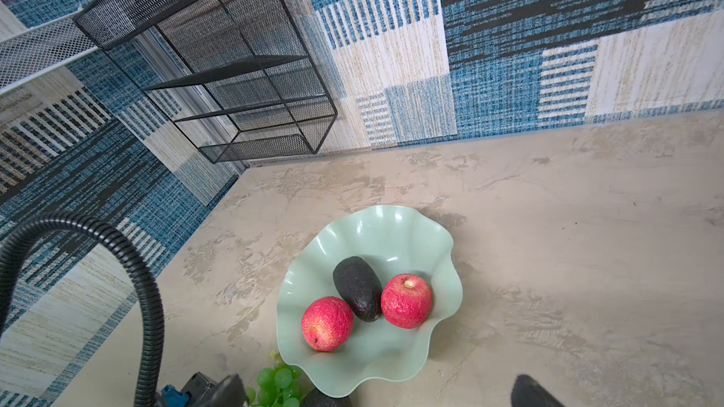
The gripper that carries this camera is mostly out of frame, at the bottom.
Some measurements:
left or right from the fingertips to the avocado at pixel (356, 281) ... left
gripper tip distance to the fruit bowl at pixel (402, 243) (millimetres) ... 286
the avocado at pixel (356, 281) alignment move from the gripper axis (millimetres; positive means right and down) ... [-23, 107]
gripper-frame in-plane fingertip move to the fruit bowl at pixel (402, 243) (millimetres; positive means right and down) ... [37, 88]
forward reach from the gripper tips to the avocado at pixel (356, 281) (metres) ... 0.215
